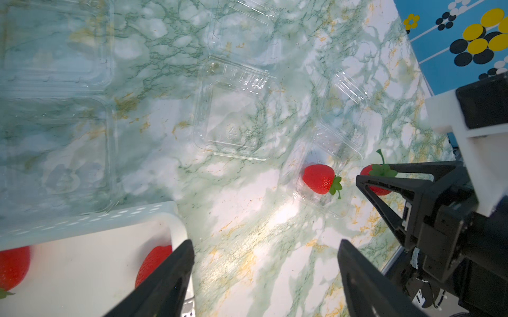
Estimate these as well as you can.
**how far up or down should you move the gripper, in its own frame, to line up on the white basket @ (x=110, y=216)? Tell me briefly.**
You'd move 5 cm down.

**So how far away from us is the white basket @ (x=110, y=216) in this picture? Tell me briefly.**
Around 19 cm.

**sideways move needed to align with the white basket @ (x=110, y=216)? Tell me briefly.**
Best guess: 16 cm left.

